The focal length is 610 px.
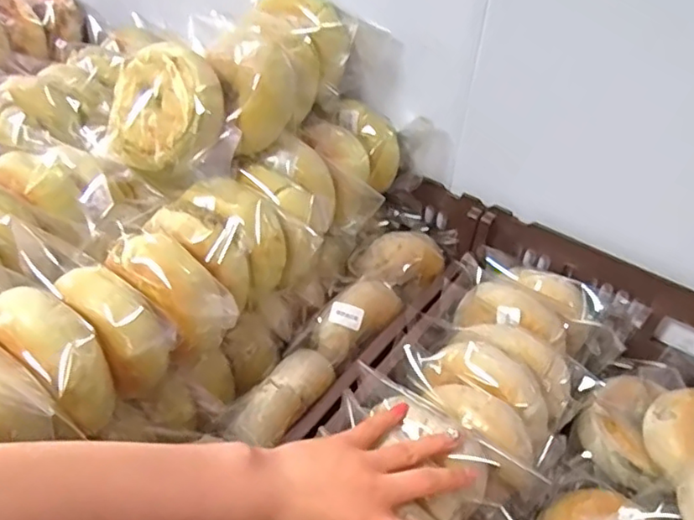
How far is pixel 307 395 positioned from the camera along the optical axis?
0.49 m

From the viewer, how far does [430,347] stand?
0.55 meters

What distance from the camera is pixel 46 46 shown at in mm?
776

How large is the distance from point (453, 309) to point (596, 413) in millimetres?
157

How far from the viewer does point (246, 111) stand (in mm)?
500

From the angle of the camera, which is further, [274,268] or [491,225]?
[491,225]

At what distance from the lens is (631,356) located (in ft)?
1.90

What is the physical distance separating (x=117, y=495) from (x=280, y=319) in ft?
0.88

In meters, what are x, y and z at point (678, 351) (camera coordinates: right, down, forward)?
(0.304, 0.084, 0.561)

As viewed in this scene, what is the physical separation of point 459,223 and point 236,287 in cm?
24.9

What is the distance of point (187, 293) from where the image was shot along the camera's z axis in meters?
0.44

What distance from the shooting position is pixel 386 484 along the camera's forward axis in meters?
0.39

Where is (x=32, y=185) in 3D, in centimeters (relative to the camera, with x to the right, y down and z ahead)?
(-25.3, -5.9, 49.7)

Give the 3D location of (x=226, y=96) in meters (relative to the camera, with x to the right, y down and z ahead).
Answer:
(-0.097, -0.131, 0.501)

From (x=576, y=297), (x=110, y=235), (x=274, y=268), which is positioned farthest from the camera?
(x=576, y=297)

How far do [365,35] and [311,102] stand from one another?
0.08 metres

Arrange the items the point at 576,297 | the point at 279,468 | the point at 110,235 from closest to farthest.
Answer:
the point at 279,468 → the point at 110,235 → the point at 576,297

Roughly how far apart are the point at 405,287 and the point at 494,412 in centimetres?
16.8

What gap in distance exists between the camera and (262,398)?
47.5 cm

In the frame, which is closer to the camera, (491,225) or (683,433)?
(683,433)

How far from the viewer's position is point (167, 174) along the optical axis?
514mm

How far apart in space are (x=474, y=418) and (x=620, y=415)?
6.70 inches
